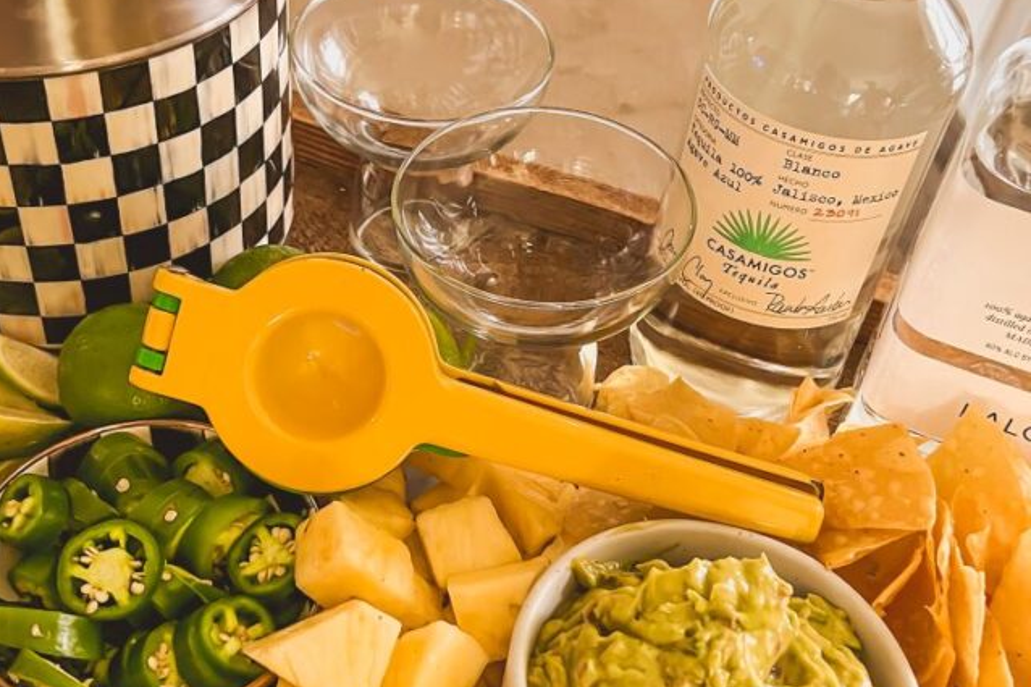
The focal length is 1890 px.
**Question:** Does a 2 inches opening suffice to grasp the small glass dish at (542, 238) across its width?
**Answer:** Nope

